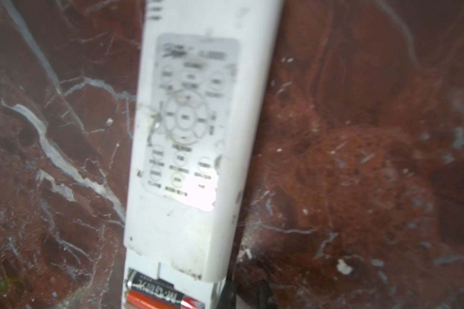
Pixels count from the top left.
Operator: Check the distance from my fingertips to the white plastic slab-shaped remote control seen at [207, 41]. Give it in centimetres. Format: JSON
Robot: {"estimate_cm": 10}
